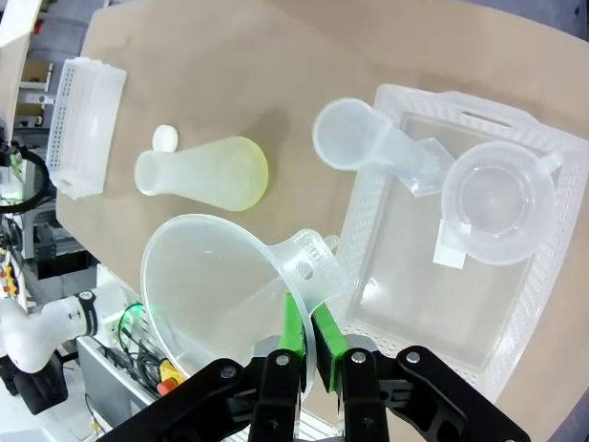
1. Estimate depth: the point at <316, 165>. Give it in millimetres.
430 millimetres.
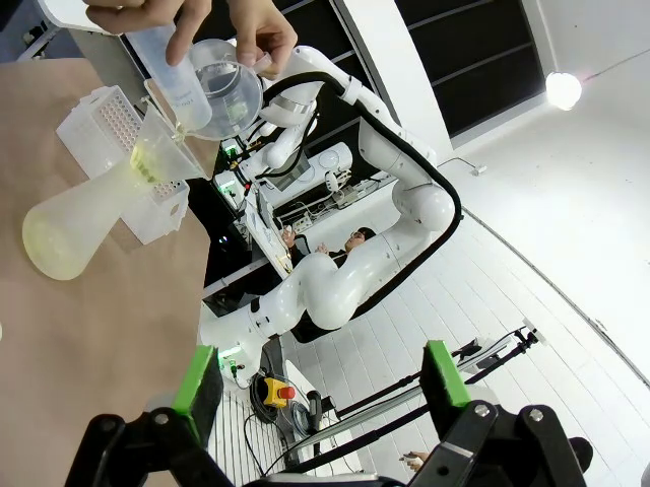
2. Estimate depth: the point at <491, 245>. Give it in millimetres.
3007 millimetres.
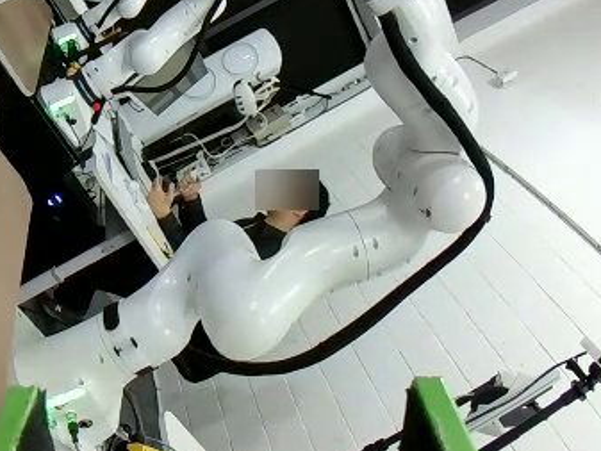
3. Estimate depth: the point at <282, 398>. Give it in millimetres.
2974 millimetres.
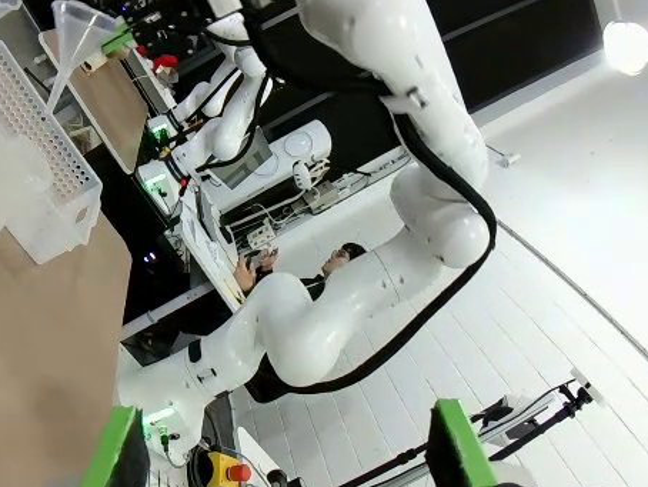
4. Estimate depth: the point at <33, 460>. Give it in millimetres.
388 millimetres.
